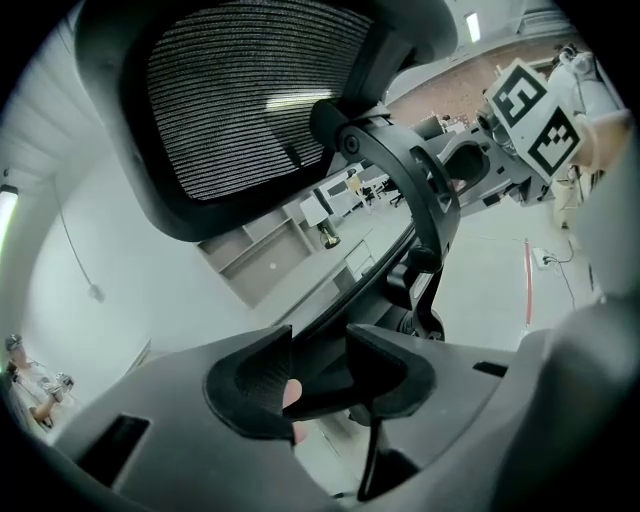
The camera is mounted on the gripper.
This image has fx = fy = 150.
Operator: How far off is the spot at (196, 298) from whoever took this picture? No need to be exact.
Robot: About 0.79 m.
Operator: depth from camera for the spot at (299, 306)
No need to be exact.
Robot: Somewhere near 0.76 m.
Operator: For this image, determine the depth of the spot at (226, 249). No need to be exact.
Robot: 0.91 m, roughly.
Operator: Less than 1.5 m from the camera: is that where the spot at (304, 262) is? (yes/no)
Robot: yes
